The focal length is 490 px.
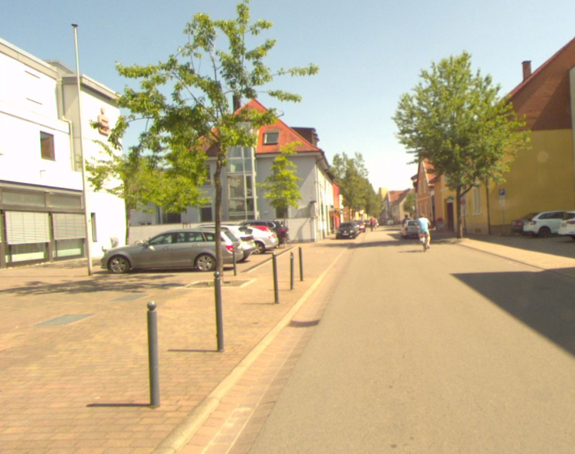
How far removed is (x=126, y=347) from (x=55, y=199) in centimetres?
1981

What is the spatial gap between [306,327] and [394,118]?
26.3 meters

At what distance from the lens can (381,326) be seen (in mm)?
7583

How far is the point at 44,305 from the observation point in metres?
12.0

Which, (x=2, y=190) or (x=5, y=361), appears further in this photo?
(x=2, y=190)

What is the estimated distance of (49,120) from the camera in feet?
84.9

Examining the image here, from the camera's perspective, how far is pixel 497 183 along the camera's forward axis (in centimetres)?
2664

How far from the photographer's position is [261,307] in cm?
1025

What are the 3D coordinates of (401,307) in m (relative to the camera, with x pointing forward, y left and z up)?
(8.95, -2.24, -1.52)

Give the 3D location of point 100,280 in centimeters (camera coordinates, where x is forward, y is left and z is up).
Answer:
(1632, 546, -165)

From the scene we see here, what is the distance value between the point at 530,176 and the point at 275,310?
26993 millimetres

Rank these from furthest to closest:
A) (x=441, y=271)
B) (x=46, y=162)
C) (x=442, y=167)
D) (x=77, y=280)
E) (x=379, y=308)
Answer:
(x=442, y=167)
(x=46, y=162)
(x=77, y=280)
(x=441, y=271)
(x=379, y=308)

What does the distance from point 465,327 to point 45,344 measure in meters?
6.20

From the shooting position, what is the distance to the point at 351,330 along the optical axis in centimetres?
757

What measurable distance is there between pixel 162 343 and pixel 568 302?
6.92 meters

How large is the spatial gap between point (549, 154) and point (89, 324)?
3018 cm

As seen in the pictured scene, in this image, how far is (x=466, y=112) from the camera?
26939 millimetres

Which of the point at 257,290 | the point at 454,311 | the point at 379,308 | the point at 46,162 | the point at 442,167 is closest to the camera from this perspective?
the point at 454,311

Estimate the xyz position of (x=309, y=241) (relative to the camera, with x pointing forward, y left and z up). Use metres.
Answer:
(37.37, -2.10, -1.08)

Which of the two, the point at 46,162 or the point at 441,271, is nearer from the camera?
the point at 441,271

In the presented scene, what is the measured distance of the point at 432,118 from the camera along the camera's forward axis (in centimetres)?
2750

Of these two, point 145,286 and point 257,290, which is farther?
point 145,286

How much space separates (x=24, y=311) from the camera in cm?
1133
